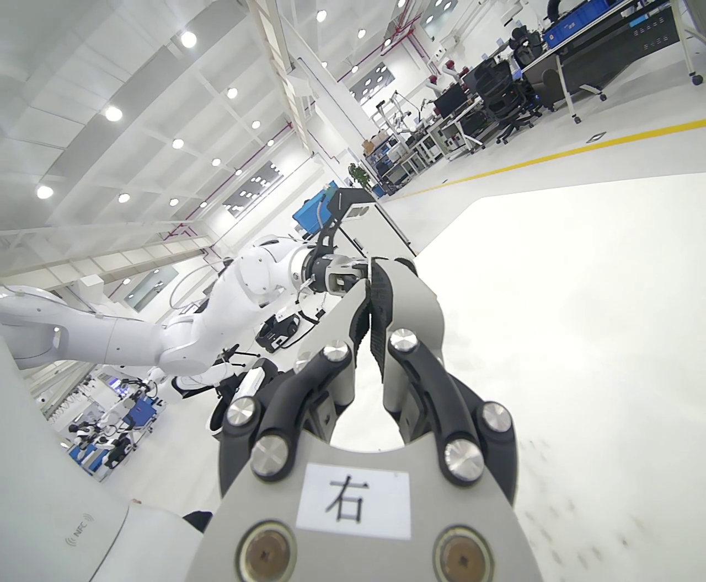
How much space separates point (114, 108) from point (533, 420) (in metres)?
4.98

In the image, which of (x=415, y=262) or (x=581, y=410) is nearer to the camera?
(x=581, y=410)

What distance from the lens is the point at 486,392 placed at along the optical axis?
27.3 cm

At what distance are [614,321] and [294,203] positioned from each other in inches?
252.63

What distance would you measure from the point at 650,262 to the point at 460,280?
0.25m

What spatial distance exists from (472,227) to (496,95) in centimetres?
459.4

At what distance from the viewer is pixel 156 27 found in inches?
108.87

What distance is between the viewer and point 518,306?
33.1 centimetres

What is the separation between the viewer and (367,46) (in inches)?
235.77

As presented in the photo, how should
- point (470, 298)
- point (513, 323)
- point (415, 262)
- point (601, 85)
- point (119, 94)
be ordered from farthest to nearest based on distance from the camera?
point (119, 94), point (601, 85), point (415, 262), point (470, 298), point (513, 323)

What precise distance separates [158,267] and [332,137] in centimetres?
488.9

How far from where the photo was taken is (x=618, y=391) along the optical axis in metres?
0.19

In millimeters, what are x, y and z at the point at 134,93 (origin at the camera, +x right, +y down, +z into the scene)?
(-2952, -2417, 3191)

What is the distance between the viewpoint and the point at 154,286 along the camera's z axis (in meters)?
5.60

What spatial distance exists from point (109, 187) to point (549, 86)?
6.65 meters

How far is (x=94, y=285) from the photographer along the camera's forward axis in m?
4.25

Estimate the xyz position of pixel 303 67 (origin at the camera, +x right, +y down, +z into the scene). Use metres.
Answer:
(-1.010, -3.881, 4.736)

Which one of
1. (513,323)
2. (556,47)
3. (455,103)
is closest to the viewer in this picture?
(513,323)

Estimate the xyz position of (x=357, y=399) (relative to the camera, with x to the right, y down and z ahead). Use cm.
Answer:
(0.1, 20.2, 43.3)

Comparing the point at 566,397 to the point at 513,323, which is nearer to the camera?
the point at 566,397

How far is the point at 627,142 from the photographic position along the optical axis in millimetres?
1689

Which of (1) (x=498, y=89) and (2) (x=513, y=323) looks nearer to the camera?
(2) (x=513, y=323)

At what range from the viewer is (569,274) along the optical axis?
1.009 feet
